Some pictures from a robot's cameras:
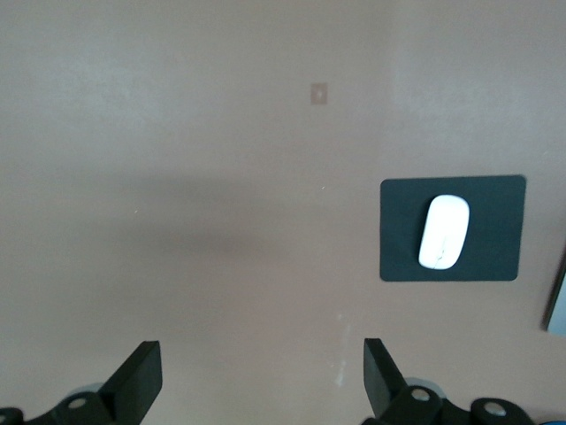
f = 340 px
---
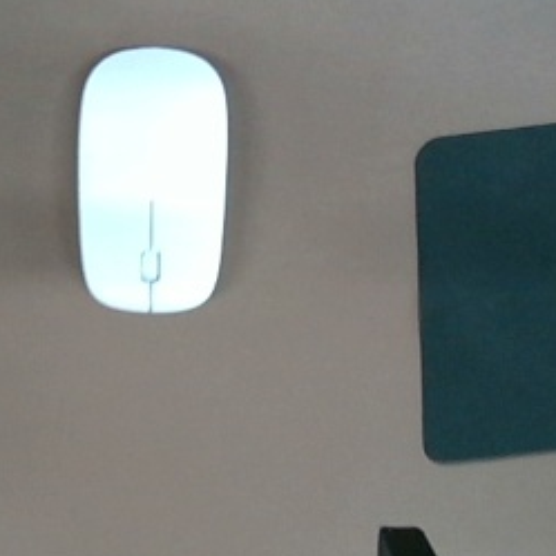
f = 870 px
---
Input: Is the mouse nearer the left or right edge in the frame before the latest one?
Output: Right
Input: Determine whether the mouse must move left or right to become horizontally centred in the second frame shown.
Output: Right
